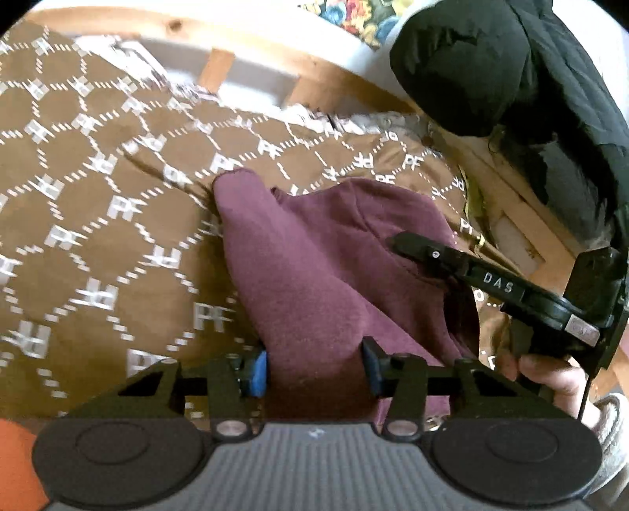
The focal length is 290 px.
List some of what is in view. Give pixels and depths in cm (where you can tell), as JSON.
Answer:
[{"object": "small maroon garment", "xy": [314, 267]}, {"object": "wooden bed rail", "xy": [334, 83], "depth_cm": 51.8}, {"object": "brown bedspread", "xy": [98, 220], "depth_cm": 21.5}, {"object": "black jacket", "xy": [491, 70], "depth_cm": 30.0}]

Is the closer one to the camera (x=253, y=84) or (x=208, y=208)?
(x=208, y=208)

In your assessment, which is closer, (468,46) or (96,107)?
(96,107)

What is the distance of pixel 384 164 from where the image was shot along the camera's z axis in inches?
17.40

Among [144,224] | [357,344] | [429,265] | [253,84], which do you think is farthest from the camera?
[253,84]

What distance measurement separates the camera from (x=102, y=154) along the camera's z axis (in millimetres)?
241

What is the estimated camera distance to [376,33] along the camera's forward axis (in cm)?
49.6

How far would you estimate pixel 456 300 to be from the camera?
0.623 ft

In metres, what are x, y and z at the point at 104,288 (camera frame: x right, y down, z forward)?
(-0.166, 0.012, 0.182)

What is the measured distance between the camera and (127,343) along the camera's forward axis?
6.71 inches

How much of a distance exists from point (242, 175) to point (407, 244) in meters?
0.18

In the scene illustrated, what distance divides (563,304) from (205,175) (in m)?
0.35

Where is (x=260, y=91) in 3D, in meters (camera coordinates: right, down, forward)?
(-0.119, -0.371, 0.505)

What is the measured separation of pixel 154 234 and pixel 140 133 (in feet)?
0.48

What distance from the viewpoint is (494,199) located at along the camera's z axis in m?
0.53

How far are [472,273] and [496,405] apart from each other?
12.6cm

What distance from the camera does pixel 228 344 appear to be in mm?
216

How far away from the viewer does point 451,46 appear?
300 mm
